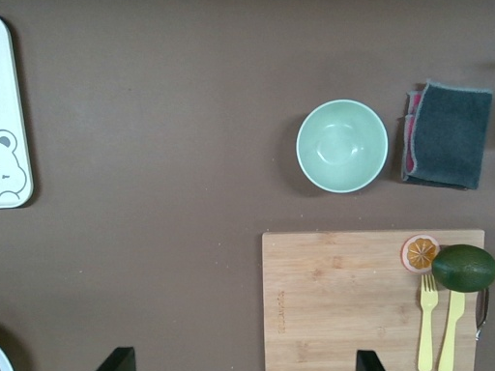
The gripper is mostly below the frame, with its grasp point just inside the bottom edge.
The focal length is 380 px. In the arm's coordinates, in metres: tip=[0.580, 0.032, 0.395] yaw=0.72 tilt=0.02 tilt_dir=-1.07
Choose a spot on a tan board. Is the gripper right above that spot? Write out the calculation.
Tan board: at (341, 294)
Spot straight below the gripper: (265, 227)
Error right in the picture: about 0.113 m
Error up in the picture: about -0.100 m
Picture right, in the arm's axes = (cos(yaw), sin(yaw)) = (cos(0.72), sin(0.72)) = (0.752, 0.659)
Picture up, in the arm's axes = (-sin(yaw), cos(yaw)) = (-0.659, 0.752)
Move = error right * picture right + error up * picture up = 0.113 * (0.752, 0.659) + (-0.100) * (-0.659, 0.752) = (0.151, -0.001) m
Goal = tip + move = (0.580, 0.032) + (0.151, -0.001) = (0.731, 0.031) m
Distance to move = sqrt(0.151^2 + (-0.001)^2) = 0.151 m
Lined up (within 0.02 m)? 0.151 >= 0.02, so no
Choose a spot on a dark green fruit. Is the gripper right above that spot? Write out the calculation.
Dark green fruit: at (463, 269)
Spot straight below the gripper: (265, 227)
Error right in the picture: about 0.265 m
Error up in the picture: about -0.049 m
Picture right, in the arm's axes = (cos(yaw), sin(yaw)) = (cos(0.72), sin(0.72)) = (0.752, 0.659)
Picture up, in the arm's axes = (-sin(yaw), cos(yaw)) = (-0.659, 0.752)
Move = error right * picture right + error up * picture up = 0.265 * (0.752, 0.659) + (-0.049) * (-0.659, 0.752) = (0.232, 0.138) m
Goal = tip + move = (0.580, 0.032) + (0.232, 0.138) = (0.812, 0.170) m
Distance to move = sqrt(0.232^2 + 0.138^2) = 0.270 m
Lined up (within 0.02 m)? 0.270 >= 0.02, so no
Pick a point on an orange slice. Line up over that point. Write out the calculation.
Orange slice: at (419, 252)
Spot straight below the gripper: (265, 227)
Error right in the picture: about 0.225 m
Error up in the picture: about -0.038 m
Picture right, in the arm's axes = (cos(yaw), sin(yaw)) = (cos(0.72), sin(0.72)) = (0.752, 0.659)
Picture up, in the arm's axes = (-sin(yaw), cos(yaw)) = (-0.659, 0.752)
Move = error right * picture right + error up * picture up = 0.225 * (0.752, 0.659) + (-0.038) * (-0.659, 0.752) = (0.194, 0.120) m
Goal = tip + move = (0.580, 0.032) + (0.194, 0.120) = (0.774, 0.152) m
Distance to move = sqrt(0.194^2 + 0.120^2) = 0.228 m
Already lined up (within 0.02 m)? 0.228 >= 0.02, so no
